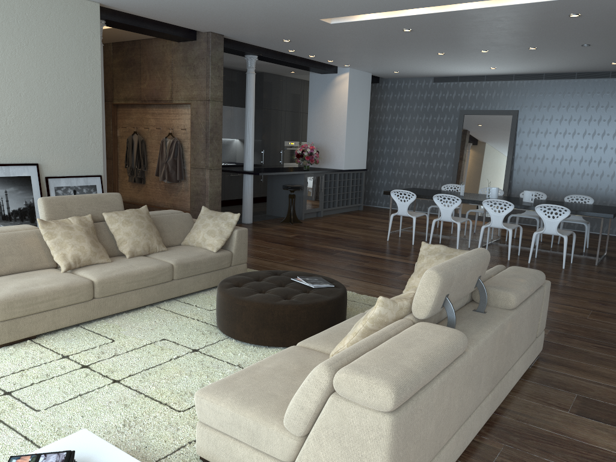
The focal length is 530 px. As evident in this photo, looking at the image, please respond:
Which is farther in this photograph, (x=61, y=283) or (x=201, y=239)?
(x=201, y=239)

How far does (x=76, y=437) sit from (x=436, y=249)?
2863mm

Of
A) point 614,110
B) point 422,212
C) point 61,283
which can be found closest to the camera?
point 61,283

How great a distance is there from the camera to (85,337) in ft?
12.9

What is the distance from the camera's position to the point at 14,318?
3717 mm

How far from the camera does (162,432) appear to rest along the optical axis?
2725 mm

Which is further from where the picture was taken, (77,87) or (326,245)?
(326,245)

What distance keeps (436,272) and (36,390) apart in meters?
2.37

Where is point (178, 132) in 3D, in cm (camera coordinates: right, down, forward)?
(-205, -157, 846)

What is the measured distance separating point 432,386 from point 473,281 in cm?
99

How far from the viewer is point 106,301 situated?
4286mm

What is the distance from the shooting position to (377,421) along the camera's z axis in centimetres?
188

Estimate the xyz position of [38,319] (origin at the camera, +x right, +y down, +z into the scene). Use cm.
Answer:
(-194, 64, 384)

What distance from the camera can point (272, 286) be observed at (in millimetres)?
4284

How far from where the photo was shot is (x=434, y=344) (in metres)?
2.24

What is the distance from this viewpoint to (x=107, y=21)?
677 cm

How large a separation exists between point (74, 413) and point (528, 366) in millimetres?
2848

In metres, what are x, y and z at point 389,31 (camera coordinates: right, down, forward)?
(1.09, -2.67, 7.14)

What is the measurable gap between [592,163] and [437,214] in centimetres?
325

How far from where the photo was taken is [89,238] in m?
4.56

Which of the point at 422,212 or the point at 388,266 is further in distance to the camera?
the point at 422,212

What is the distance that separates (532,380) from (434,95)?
30.0 ft

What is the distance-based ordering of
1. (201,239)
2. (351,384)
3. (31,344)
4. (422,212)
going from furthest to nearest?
(422,212), (201,239), (31,344), (351,384)
